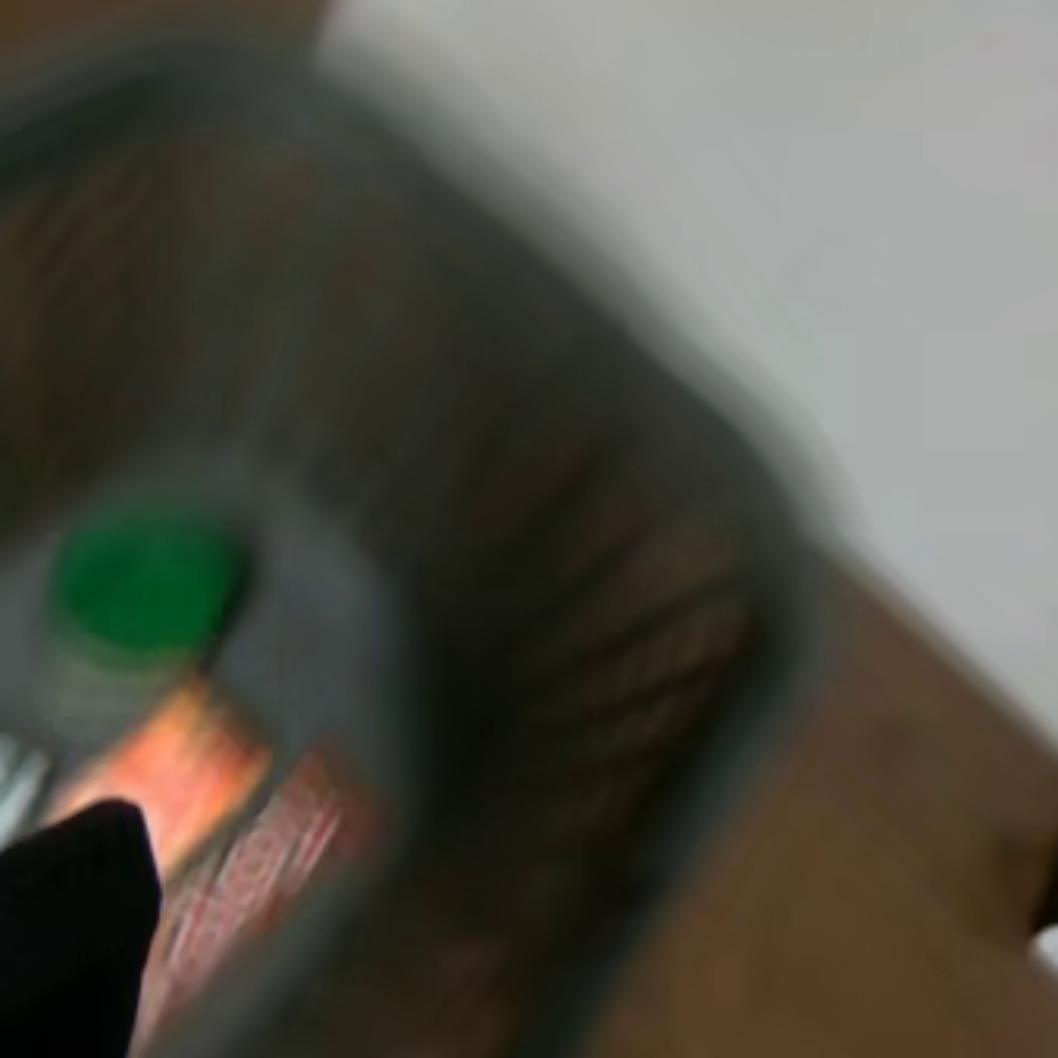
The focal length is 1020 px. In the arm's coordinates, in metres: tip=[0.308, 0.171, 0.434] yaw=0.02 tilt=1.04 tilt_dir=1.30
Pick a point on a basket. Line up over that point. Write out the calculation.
Basket: pixel (126, 273)
Spot straight below the gripper: (188, 1010)
Gap right in the image ≈ -0.087 m
Gap up in the image ≈ 0.242 m
Image right, in the arm's axes = (cos(yaw), sin(yaw)) = (cos(0.02), sin(0.02)) = (1.000, 0.020)
Image up, in the arm's axes = (-sin(yaw), cos(yaw)) = (-0.020, 1.000)
Move = gap right · image right + gap up · image up = -0.087 · (1.000, 0.020) + 0.242 · (-0.020, 1.000) = (-0.092, 0.240) m
Goal = tip + move = (0.308, 0.171) + (-0.092, 0.240) = (0.216, 0.411) m
Length of the move = √((-0.092)² + 0.240²) = 0.257 m
Lined up already (within 0.02 m)? 0.257 ≥ 0.02, so no
